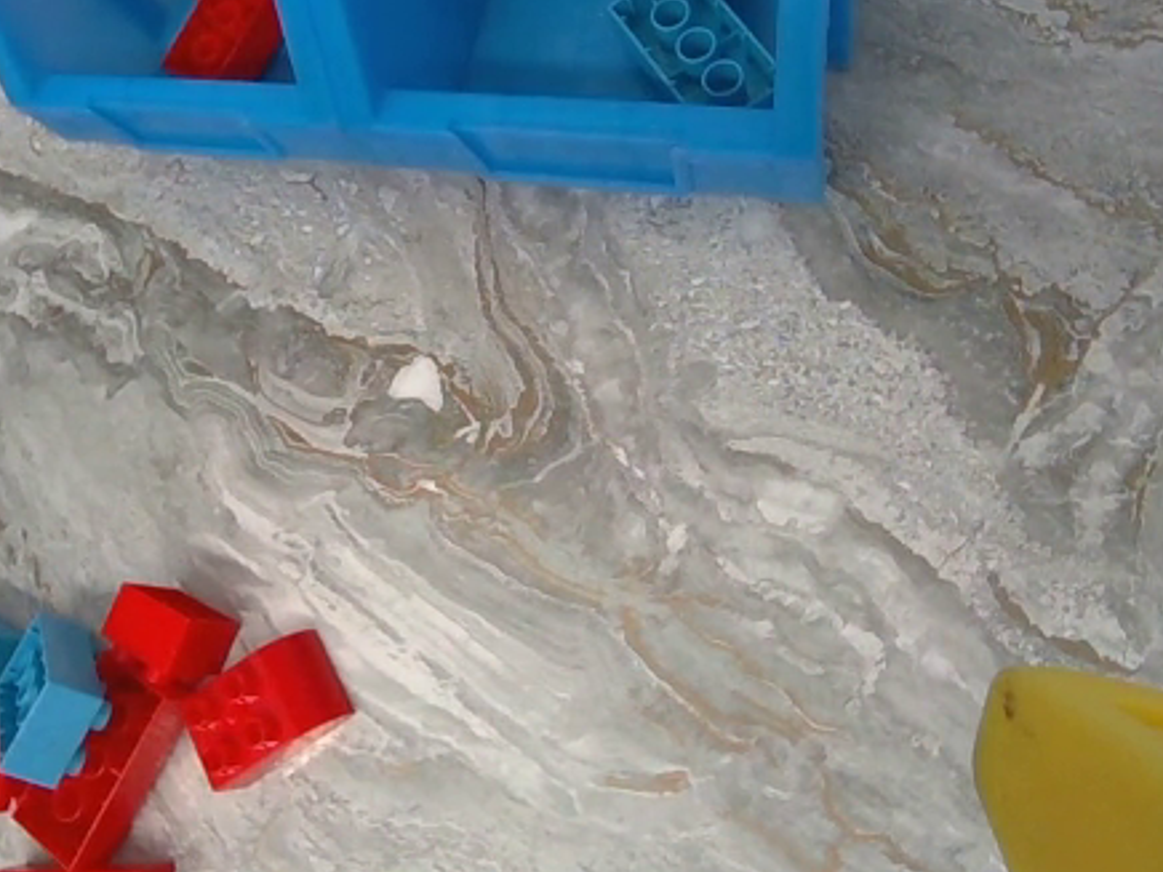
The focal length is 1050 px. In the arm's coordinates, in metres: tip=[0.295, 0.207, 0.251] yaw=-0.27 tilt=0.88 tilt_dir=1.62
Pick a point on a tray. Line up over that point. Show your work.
Tray: pixel (401, 118)
Going straight down, the gripper lands at: (762, 735)
Offset right in the picture ≈ -0.084 m
Offset up in the picture ≈ 0.190 m
Picture right, in the arm's axes = (cos(yaw), sin(yaw)) = (cos(-0.27), sin(-0.27)) = (0.964, -0.267)
Picture up, in the arm's axes = (-sin(yaw), cos(yaw)) = (0.267, 0.964)
Move = offset right · picture right + offset up · picture up = -0.084 · (0.964, -0.267) + 0.190 · (0.267, 0.964) = (-0.030, 0.206) m
Goal = tip + move = (0.295, 0.207) + (-0.030, 0.206) = (0.265, 0.413) m
Distance to move = √((-0.030)² + 0.206²) = 0.208 m
Already lined up (within 0.02 m)? 0.208 ≥ 0.02, so no
